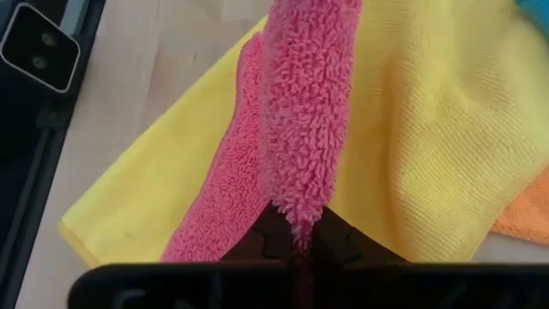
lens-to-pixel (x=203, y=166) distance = 168 millimeters.
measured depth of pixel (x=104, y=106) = 198 millimeters.
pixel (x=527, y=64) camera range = 135 millimeters.
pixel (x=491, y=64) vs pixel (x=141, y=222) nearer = Pixel (x=491, y=64).
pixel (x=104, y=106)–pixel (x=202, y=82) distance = 75 millimeters.
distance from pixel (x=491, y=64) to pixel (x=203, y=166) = 162 millimeters.
